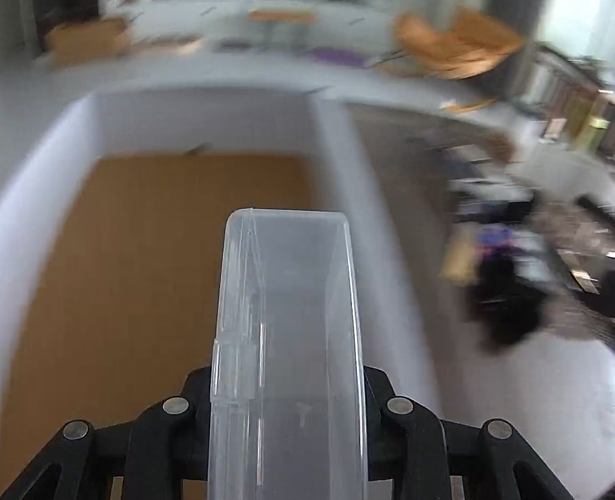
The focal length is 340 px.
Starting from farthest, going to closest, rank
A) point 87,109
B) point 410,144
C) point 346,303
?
1. point 410,144
2. point 87,109
3. point 346,303

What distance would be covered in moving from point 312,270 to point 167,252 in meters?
0.246

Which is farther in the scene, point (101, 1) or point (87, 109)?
point (101, 1)

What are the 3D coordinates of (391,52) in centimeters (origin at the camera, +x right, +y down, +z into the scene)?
(74.3, -169.0, 250.9)

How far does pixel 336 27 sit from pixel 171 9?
138.2cm

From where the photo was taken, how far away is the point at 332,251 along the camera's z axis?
0.107 m

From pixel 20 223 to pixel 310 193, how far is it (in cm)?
32.3

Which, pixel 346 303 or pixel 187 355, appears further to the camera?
pixel 187 355

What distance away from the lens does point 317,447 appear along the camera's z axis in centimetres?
7.3

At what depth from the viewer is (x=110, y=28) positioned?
179.6 centimetres

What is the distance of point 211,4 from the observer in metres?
2.152

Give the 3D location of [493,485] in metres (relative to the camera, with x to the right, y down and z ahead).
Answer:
(0.041, 0.050, 0.052)

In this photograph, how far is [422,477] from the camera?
0.180ft

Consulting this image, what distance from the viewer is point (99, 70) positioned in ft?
6.074

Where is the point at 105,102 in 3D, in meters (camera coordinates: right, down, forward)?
(-0.252, -0.190, 0.346)

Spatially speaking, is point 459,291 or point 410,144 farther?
point 410,144

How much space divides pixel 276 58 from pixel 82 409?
2.502 m

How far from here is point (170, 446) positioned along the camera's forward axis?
0.063 metres

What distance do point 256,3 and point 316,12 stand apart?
0.484 m

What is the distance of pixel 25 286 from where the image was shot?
243 millimetres

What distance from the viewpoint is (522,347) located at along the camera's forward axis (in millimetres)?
311

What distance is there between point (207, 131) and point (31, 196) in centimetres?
23.4

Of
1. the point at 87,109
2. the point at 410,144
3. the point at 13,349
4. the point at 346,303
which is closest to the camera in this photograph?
the point at 346,303
